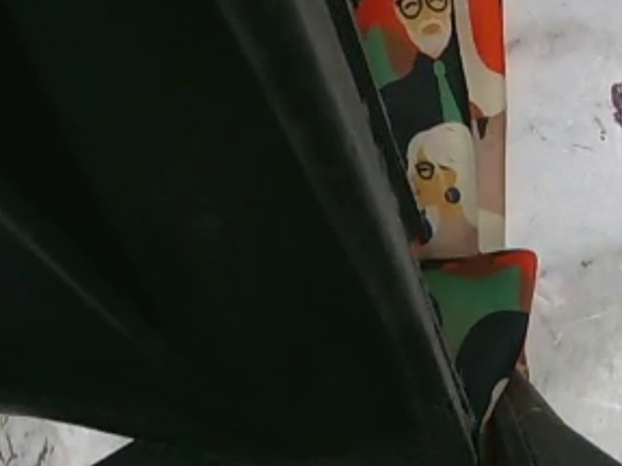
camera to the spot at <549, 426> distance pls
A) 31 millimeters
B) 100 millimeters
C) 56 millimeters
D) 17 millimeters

B

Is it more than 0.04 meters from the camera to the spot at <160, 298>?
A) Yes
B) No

A

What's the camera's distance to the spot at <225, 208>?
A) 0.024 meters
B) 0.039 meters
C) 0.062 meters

C

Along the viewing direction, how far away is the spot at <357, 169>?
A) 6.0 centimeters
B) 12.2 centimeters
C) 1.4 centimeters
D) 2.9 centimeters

A

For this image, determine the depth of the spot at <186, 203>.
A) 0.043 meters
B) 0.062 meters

B

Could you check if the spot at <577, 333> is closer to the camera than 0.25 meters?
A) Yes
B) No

A

